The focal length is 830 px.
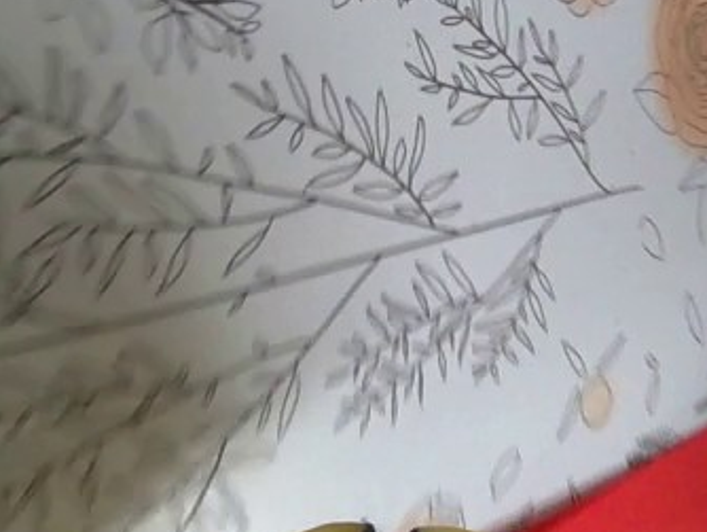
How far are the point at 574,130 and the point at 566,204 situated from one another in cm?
1.3

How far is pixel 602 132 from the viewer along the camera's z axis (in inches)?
5.82

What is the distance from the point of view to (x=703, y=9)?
0.164 meters

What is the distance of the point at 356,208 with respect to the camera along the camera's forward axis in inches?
4.61

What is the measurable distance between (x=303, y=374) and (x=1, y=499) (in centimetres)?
4.1

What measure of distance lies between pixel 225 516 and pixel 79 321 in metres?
0.033

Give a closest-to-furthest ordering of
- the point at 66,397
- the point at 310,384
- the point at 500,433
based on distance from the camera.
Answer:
the point at 66,397 → the point at 310,384 → the point at 500,433

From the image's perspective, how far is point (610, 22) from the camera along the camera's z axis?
14.6 cm

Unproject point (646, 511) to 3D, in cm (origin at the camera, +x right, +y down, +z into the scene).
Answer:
(6.0, 5.0, 16.7)

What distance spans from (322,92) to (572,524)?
9.4 cm

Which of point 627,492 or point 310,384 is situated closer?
point 310,384

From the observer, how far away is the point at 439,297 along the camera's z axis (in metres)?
0.128

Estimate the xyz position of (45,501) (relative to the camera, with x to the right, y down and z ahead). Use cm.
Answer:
(-3.5, 2.7, 9.5)

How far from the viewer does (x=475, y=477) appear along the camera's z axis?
0.137 meters

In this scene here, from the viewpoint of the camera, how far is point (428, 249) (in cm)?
12.6

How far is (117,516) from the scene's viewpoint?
0.329 ft

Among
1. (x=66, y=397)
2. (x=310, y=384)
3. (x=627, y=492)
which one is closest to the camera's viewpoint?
(x=66, y=397)

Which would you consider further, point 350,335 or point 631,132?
point 631,132

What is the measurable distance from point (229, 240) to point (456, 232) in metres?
0.039

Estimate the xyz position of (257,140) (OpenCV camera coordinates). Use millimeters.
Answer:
(-12, -16, 107)

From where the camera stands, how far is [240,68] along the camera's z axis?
0.342 ft

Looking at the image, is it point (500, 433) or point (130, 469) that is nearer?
point (130, 469)

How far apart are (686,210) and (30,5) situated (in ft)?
0.428
